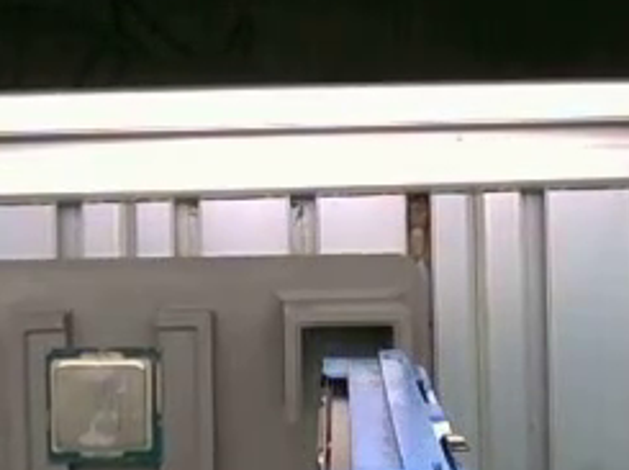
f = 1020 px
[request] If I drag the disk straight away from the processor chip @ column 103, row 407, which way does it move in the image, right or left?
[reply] right
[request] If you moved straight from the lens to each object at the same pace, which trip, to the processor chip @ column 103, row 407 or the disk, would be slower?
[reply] the processor chip
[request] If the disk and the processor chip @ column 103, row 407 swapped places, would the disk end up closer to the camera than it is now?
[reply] no
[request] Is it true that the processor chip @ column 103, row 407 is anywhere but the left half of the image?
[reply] no
